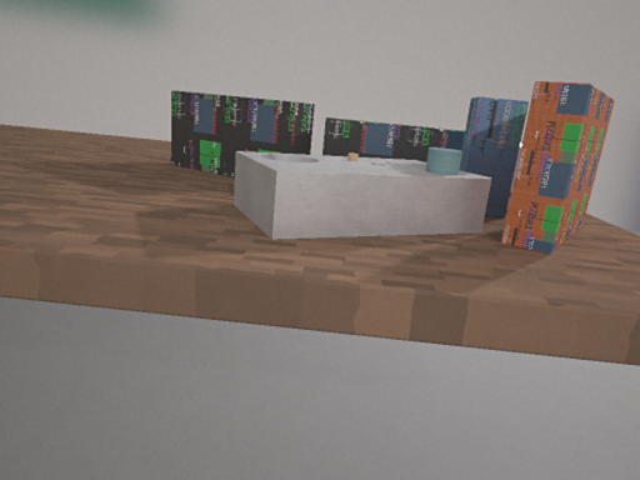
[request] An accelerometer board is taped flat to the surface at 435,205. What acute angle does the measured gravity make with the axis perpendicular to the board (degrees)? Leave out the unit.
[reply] 90
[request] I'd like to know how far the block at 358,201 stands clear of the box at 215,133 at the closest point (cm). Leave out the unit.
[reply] 7.5
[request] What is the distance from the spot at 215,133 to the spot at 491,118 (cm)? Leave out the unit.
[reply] 29.3
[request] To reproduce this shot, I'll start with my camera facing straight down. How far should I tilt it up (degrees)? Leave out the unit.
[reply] 74
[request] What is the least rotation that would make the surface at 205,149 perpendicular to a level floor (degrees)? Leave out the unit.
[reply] 0
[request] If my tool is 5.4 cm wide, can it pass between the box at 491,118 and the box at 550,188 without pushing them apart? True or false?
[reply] false
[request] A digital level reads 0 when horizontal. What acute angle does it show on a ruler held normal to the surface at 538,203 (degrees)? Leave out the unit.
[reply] 0
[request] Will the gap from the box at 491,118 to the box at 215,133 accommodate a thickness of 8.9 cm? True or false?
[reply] true
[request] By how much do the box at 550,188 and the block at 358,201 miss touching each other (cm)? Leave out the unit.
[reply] 2.2
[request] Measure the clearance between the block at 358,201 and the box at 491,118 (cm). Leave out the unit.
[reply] 3.1
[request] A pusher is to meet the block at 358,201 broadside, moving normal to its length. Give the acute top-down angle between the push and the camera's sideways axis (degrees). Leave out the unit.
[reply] 64
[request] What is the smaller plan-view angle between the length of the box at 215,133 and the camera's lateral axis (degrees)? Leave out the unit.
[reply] 32
